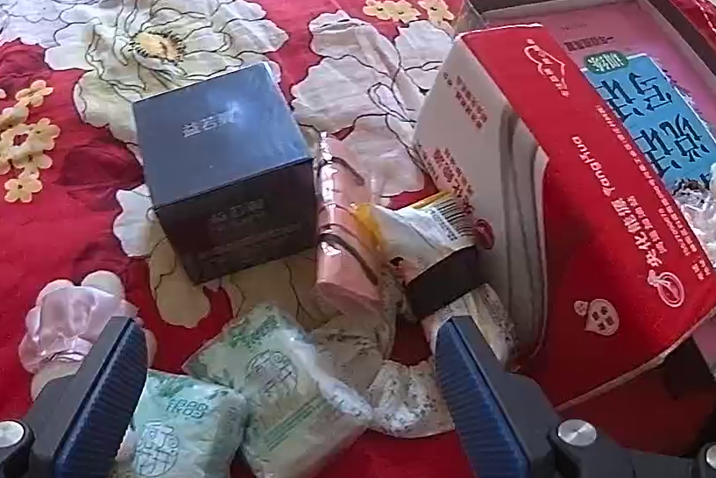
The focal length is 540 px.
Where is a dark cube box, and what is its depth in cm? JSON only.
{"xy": [226, 160], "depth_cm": 23.9}
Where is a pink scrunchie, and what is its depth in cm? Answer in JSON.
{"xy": [64, 326], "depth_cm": 22.5}
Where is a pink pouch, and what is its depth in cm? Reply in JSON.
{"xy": [344, 247], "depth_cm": 23.4}
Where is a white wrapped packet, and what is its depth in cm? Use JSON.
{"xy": [423, 230], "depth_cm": 24.7}
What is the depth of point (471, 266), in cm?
23.9
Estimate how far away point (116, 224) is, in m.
0.29
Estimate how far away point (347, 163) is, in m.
0.27
